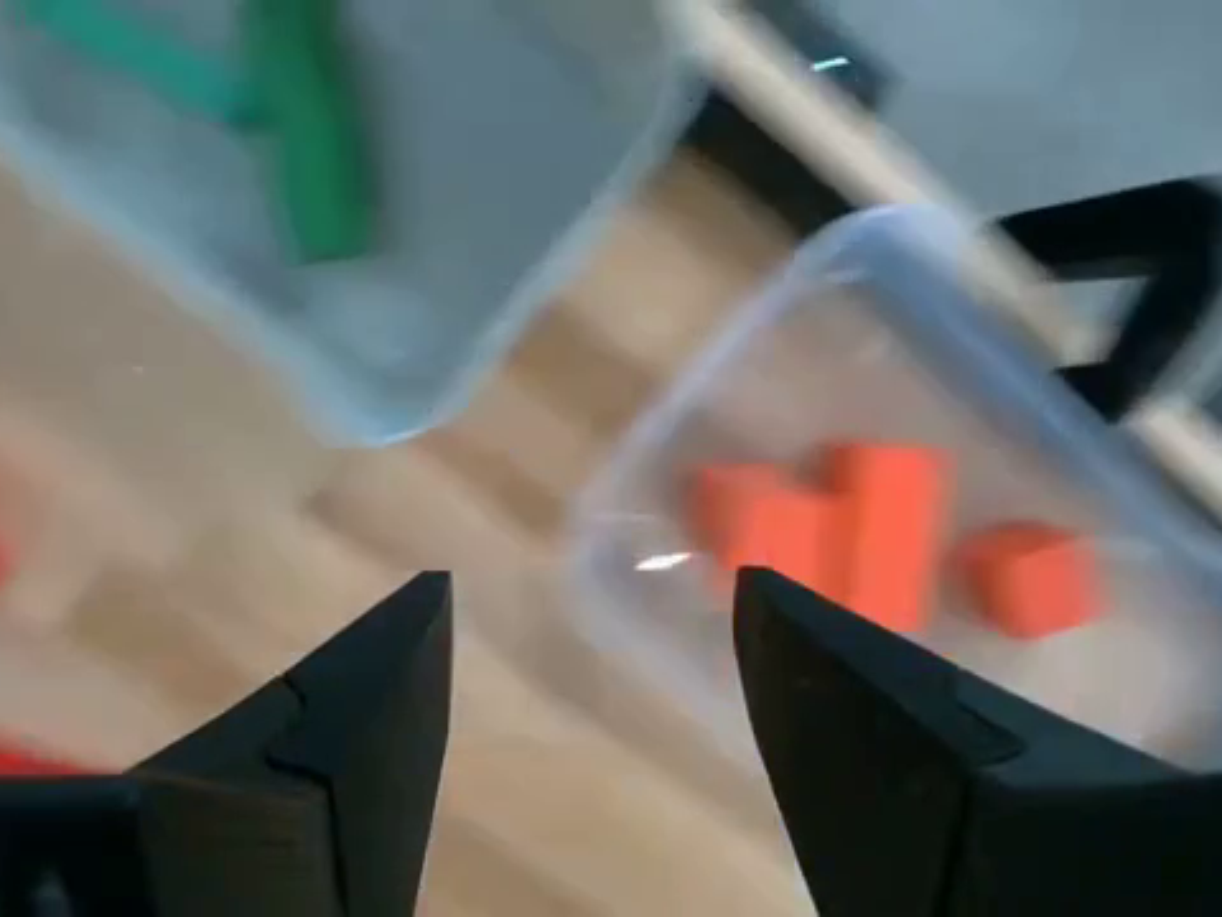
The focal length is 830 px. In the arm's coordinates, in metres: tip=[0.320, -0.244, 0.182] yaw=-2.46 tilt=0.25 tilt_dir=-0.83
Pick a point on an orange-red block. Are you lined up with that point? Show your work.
Orange-red block: at (1027, 561)
Where the gripper would land: (564, 456)
Gap right in the image: about 0.161 m
Gap up in the image: about -0.035 m
Image right, in the arm's axes = (cos(yaw), sin(yaw)) = (cos(-2.46), sin(-2.46)) = (-0.777, -0.630)
Image up, in the arm's axes = (-sin(yaw), cos(yaw)) = (0.630, -0.777)
Move = gap right * image right + gap up * image up = 0.161 * (-0.777, -0.630) + (-0.035) * (0.630, -0.777) = (-0.147, -0.074) m
Target = tip + move = (0.320, -0.244) + (-0.147, -0.074) = (0.173, -0.318) m
Length of the move = sqrt((-0.147)^2 + (-0.074)^2) = 0.165 m
Lined up (within 0.02 m)? 0.165 >= 0.02, so no
